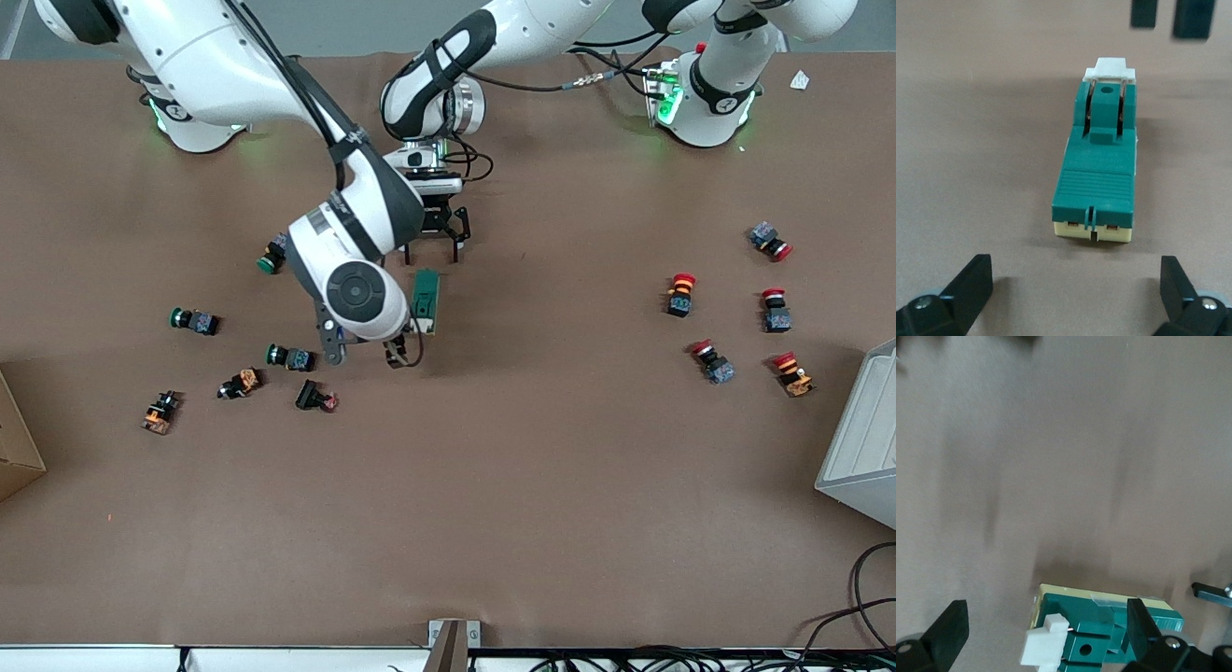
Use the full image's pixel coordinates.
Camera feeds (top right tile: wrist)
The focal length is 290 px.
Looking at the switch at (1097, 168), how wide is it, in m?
0.043 m

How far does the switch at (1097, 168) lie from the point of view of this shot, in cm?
16.6 cm

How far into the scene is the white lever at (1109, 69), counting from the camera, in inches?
8.5 in

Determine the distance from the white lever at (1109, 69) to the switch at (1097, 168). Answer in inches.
3.5 in

